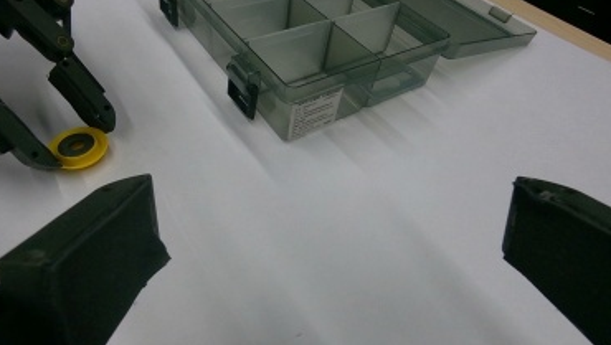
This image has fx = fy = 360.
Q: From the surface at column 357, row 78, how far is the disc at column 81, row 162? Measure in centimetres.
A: 15.3 centimetres.
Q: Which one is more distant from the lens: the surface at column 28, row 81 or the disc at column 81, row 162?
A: The surface at column 28, row 81.
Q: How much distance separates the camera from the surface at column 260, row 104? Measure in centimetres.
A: 21.7 centimetres.
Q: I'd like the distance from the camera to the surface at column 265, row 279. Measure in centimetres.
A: 16.1 centimetres.
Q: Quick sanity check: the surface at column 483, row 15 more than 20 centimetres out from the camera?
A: Yes.
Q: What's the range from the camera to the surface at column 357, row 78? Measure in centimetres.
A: 20.4 centimetres.
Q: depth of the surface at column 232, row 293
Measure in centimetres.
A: 15.5 centimetres.
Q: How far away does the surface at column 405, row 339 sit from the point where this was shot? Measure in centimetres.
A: 15.2 centimetres.
